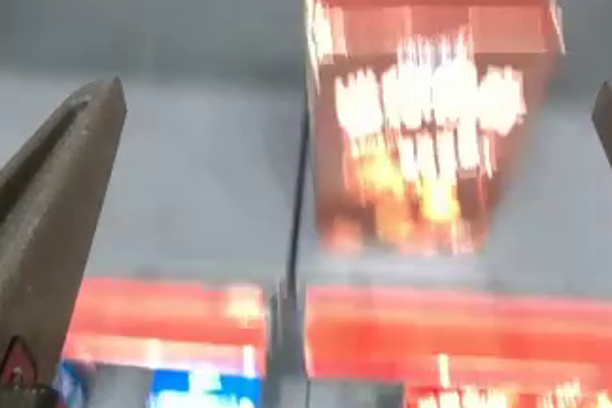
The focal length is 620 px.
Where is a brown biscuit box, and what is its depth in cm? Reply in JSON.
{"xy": [429, 57], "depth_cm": 23.7}
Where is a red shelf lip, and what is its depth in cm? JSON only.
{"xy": [429, 337], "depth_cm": 33.0}
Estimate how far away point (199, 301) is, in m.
0.322
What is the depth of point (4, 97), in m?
0.410
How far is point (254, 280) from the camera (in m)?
0.328
